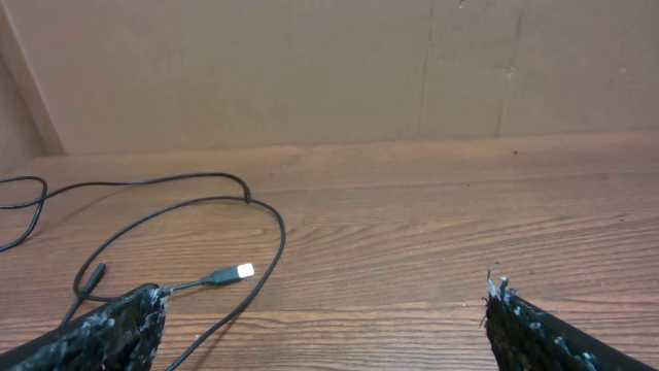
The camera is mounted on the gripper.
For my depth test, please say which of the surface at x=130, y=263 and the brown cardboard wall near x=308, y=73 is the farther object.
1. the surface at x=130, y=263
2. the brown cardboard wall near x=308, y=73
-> 2
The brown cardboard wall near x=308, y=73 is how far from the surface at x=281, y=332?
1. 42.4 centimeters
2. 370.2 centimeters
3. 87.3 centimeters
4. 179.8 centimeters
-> 1
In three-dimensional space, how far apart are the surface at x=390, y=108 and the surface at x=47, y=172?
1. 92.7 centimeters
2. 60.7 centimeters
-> 2
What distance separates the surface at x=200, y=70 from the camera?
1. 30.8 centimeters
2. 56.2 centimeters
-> 2
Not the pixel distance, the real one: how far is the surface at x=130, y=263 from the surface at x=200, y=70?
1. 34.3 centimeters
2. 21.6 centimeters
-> 1
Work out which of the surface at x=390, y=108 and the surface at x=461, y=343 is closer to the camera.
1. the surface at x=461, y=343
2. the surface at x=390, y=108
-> 1
